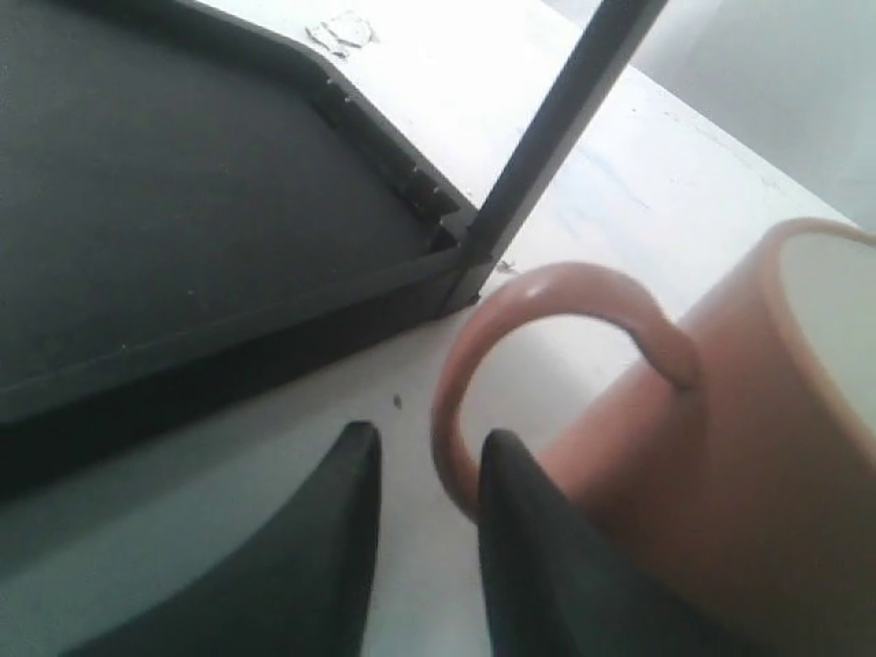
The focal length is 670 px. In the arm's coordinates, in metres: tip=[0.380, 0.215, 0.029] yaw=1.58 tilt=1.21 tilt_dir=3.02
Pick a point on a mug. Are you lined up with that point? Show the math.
Mug: pixel (739, 412)
Going straight down, the gripper lands at: (382, 558)
Offset right in the image ~ 0.042 m
Offset up in the image ~ 0.002 m
Image right, in the arm's axes = (cos(yaw), sin(yaw)) = (cos(1.58), sin(1.58)) = (-0.009, 1.000)
Image up, in the arm's axes = (-sin(yaw), cos(yaw)) = (-1.000, -0.009)
Move = offset right * image right + offset up * image up = 0.042 * (-0.009, 1.000) + 0.002 * (-1.000, -0.009) = (-0.002, 0.042) m
Target = tip + move = (0.380, 0.215) + (-0.002, 0.042) = (0.378, 0.257) m
Length of the move = sqrt((-0.002)**2 + 0.042**2) = 0.042 m
Lined up (within 0.02 m)? 0.042 >= 0.02, so no
